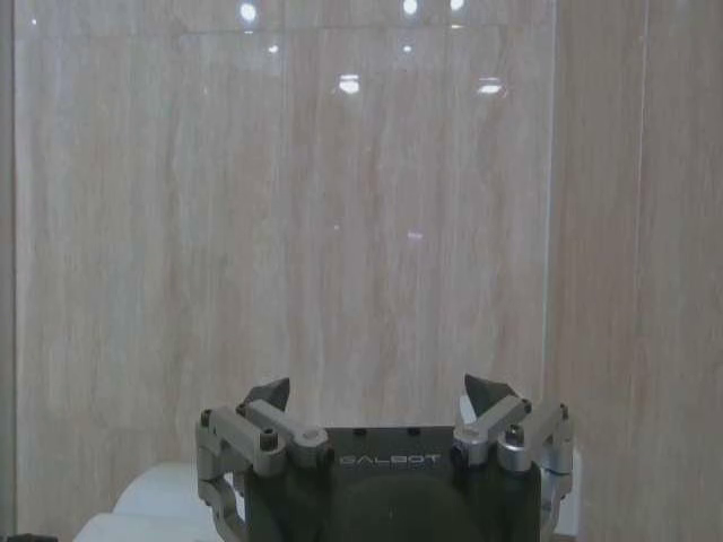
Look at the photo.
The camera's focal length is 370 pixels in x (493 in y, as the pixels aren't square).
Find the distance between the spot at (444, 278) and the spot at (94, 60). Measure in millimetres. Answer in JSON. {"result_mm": 785}
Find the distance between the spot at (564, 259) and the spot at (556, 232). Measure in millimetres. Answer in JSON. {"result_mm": 48}
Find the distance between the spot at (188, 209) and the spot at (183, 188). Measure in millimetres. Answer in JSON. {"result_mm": 33}
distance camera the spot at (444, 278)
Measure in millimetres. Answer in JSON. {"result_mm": 656}
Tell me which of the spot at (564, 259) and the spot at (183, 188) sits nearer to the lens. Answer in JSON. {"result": "spot at (564, 259)"}
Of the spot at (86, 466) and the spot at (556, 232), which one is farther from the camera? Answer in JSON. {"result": "spot at (86, 466)"}
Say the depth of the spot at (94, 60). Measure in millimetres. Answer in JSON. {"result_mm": 752}
